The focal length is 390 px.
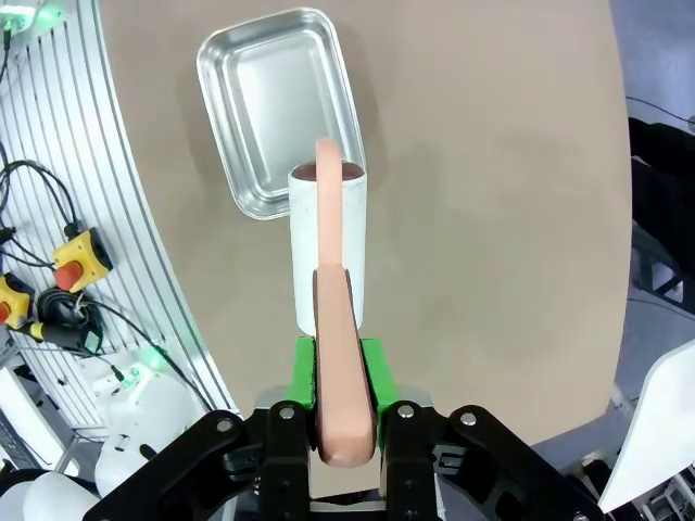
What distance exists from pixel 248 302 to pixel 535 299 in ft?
1.204

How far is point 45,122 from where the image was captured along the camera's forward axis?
0.482 meters

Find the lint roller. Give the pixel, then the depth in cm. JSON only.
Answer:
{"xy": [327, 244], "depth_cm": 18.5}

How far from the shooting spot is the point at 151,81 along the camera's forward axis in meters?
0.358

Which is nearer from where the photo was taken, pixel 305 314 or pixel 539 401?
pixel 305 314

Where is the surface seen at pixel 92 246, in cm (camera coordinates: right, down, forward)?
(-40.7, -3.2, 53.7)

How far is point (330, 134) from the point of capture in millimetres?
389

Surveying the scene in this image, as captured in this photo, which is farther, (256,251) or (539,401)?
(539,401)

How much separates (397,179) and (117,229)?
452 mm

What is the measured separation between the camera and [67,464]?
2.262 feet

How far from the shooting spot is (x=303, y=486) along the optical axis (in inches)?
3.13

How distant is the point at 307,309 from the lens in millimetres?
225

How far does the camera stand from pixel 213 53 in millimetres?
322

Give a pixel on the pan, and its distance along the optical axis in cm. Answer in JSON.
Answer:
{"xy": [276, 104], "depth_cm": 37.8}

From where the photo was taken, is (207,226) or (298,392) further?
(207,226)

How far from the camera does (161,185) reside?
401 millimetres

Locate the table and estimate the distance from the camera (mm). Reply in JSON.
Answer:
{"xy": [488, 216], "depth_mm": 436}

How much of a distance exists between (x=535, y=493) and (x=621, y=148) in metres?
0.500

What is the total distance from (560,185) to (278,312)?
14.80 inches

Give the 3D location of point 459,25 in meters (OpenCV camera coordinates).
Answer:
(0.118, -0.257, 0.354)
